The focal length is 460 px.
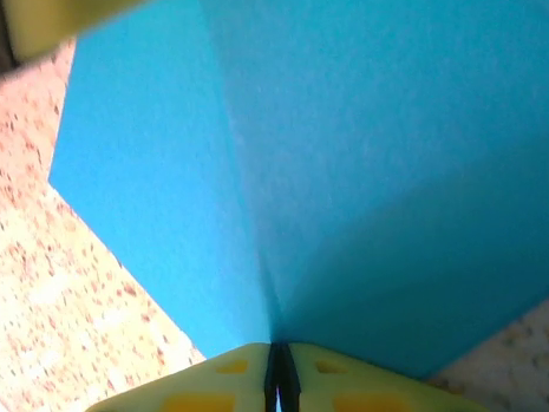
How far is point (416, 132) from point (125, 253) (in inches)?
3.07

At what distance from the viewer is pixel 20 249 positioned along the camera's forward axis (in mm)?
148

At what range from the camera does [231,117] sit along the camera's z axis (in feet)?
0.261

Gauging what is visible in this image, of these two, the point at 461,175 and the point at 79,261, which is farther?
the point at 79,261

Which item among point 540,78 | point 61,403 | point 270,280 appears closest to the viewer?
point 540,78

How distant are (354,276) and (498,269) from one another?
2.2 cm

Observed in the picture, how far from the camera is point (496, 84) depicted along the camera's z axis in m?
0.055

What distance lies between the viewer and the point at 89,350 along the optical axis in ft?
0.472

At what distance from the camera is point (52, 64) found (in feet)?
0.345

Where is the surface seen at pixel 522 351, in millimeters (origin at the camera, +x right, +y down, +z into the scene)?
(35, 21, 66)

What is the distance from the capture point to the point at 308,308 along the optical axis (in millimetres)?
84

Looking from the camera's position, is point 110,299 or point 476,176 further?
point 110,299

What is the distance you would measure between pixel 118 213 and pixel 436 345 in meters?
0.075

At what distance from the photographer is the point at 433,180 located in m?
0.064

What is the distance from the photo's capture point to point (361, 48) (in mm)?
63

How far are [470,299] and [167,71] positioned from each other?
6.4cm

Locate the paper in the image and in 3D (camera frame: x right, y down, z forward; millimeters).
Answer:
(392, 167), at (17, -6, 66)

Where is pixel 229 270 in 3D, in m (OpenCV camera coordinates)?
(-0.009, 0.013, 0.093)
